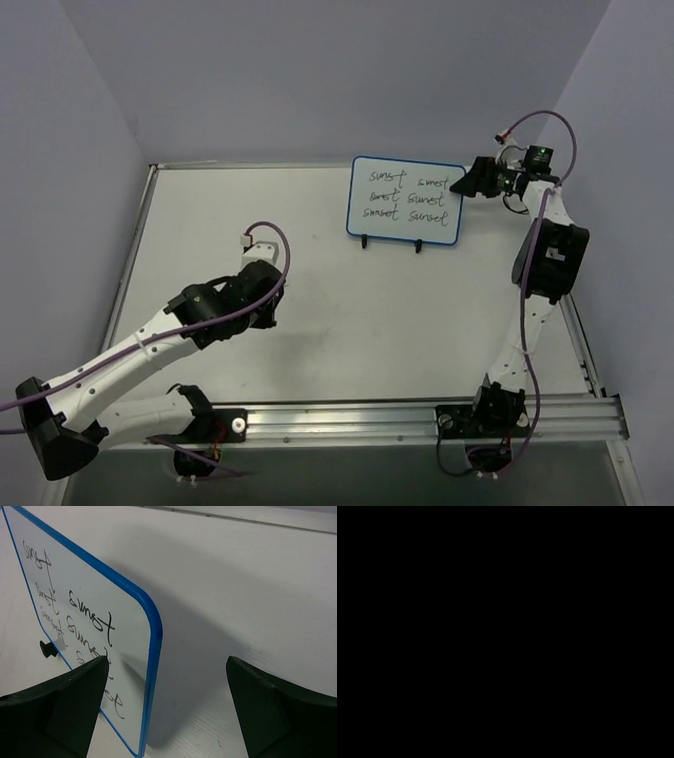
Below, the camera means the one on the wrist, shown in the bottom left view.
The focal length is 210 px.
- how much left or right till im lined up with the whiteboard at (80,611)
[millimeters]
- left: 76 mm
